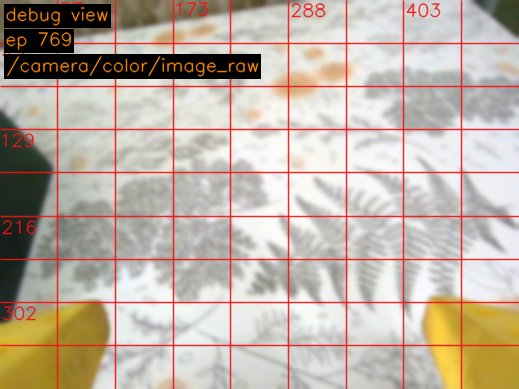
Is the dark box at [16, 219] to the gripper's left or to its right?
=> With respect to the fingers, the dark box at [16, 219] is located on the left.
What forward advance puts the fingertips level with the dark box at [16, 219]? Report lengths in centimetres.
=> The dark box at [16, 219] lies ahead of the gripper tips, along the gripper axis, by 10.1 centimeters.
